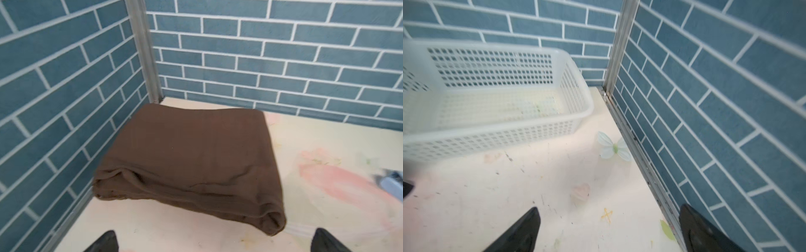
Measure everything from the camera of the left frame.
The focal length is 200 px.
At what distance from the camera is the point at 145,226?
34.1 centimetres

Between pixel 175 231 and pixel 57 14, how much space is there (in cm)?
38.5

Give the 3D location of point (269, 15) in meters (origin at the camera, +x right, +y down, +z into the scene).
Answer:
(0.153, -0.234, 0.431)

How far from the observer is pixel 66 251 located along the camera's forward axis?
0.321 metres

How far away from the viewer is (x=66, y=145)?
392 mm

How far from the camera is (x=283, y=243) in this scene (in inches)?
12.09

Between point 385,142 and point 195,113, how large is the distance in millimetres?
471

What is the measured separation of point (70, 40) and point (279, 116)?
49.3 cm

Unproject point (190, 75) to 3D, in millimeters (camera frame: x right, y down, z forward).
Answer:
(-30, -141, 590)

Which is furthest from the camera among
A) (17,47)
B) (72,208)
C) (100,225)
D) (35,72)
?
(72,208)

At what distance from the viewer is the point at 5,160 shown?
29.8cm

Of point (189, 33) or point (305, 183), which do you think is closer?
point (305, 183)

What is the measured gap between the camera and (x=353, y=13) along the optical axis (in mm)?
381

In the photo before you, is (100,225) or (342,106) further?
(342,106)

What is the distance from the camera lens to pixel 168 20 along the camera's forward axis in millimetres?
511

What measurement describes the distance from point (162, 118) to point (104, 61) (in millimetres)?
171

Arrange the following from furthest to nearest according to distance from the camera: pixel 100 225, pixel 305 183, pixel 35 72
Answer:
pixel 305 183
pixel 100 225
pixel 35 72

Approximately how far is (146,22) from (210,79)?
223 mm

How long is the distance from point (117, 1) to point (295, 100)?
0.500 meters

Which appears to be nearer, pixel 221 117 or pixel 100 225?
pixel 100 225

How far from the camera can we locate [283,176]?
398mm

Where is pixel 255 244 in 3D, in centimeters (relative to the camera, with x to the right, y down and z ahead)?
(8.6, 17.5, 31.0)

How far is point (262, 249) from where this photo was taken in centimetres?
30.4
